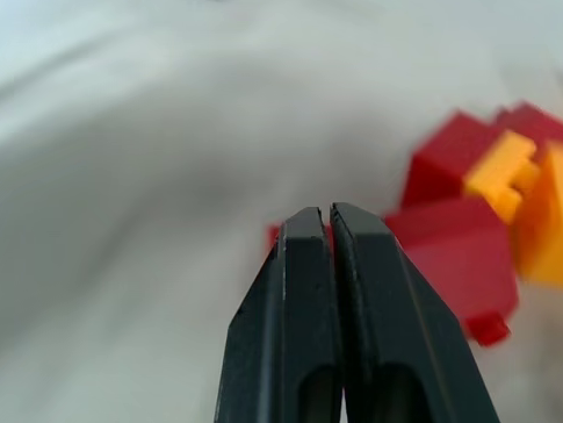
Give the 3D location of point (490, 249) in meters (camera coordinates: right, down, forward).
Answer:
(0.053, 0.010, 0.115)

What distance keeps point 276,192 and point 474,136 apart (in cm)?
7.2

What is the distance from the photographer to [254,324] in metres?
0.066

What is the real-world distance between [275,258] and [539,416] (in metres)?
0.096

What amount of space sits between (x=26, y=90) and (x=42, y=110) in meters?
0.022

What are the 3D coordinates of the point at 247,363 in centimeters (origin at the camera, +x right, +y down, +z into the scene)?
(-0.4, 2.0, 6.2)

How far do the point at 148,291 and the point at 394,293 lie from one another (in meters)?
0.108

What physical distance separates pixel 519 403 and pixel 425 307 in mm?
83

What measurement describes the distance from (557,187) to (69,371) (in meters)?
0.150

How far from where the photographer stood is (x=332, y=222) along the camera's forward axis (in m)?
0.094

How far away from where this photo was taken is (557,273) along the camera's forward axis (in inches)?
5.19

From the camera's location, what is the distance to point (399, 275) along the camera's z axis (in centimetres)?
6.7

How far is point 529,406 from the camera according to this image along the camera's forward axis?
12.4 cm

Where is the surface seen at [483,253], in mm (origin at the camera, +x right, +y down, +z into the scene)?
(51, 11, 115)

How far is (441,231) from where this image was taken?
0.116 meters

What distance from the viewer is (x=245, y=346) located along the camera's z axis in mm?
64

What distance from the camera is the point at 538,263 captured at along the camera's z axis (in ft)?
0.432

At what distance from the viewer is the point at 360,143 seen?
0.186 m
